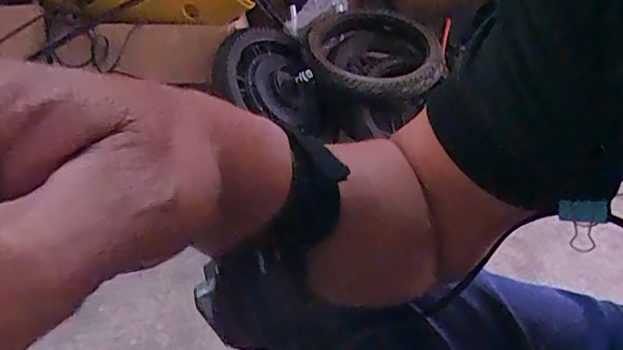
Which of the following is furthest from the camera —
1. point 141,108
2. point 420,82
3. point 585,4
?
point 420,82

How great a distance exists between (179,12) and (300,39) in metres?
0.315

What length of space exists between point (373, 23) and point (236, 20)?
1.265ft

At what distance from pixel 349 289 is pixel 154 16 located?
107.7 centimetres

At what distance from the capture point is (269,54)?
1.321 m

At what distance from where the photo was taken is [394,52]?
4.710 feet

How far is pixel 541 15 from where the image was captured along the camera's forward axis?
30.0cm

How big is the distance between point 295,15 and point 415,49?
342 mm

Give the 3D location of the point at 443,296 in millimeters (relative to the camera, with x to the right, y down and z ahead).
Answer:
(86, 79, 348)

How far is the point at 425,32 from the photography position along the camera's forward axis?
4.823ft

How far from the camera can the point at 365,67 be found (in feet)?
4.601

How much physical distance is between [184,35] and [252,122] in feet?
3.494

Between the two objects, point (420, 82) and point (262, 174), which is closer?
point (262, 174)

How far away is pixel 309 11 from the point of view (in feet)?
4.734

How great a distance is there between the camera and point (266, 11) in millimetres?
1342

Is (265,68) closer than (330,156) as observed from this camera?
No

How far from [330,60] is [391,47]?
17.5cm

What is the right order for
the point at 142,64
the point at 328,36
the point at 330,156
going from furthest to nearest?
the point at 328,36 → the point at 142,64 → the point at 330,156

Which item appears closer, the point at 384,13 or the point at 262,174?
the point at 262,174

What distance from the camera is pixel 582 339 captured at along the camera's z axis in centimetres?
39.7

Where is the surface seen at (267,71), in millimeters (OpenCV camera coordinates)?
(-107, -251, 1293)

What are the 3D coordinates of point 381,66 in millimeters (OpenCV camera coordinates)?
(187, -288, 1415)

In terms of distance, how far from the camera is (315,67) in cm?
132.2
